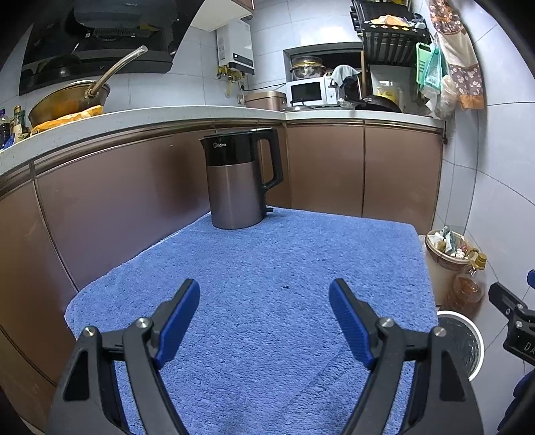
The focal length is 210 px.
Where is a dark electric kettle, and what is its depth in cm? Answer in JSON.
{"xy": [236, 189], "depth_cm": 49.1}
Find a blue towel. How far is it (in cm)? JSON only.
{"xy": [264, 361], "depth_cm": 19.3}
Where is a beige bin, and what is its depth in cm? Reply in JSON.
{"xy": [272, 100], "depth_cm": 130.0}
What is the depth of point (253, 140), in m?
0.47
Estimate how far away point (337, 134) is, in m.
0.98
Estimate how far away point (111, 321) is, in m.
0.24
